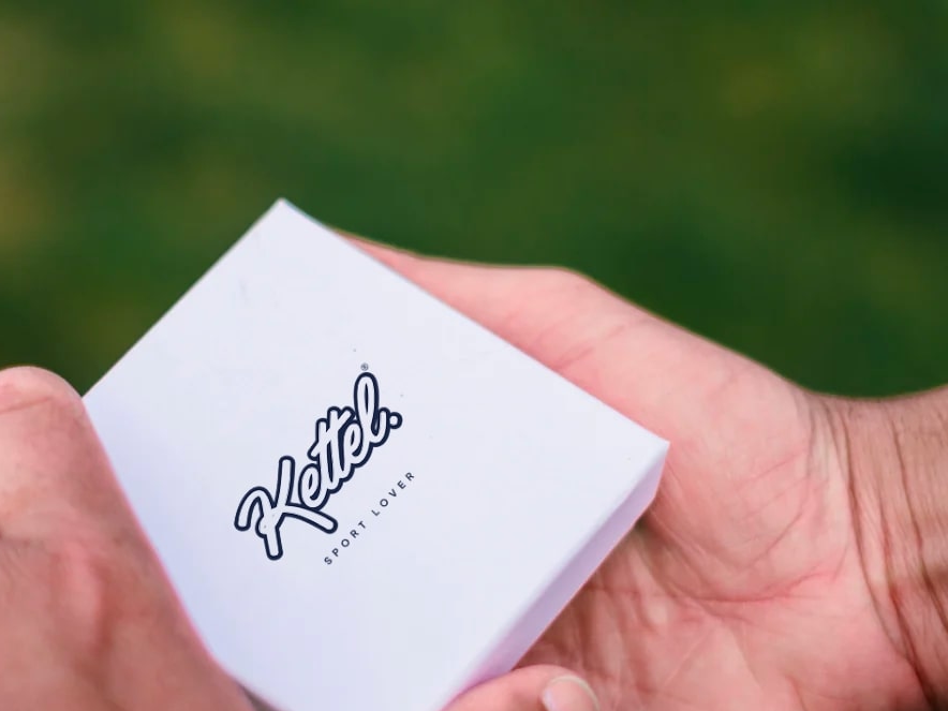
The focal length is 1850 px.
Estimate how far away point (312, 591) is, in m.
0.310
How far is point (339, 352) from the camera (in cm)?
32.7
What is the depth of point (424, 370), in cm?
32.2
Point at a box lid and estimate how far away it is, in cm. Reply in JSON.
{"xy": [359, 484], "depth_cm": 31.7}
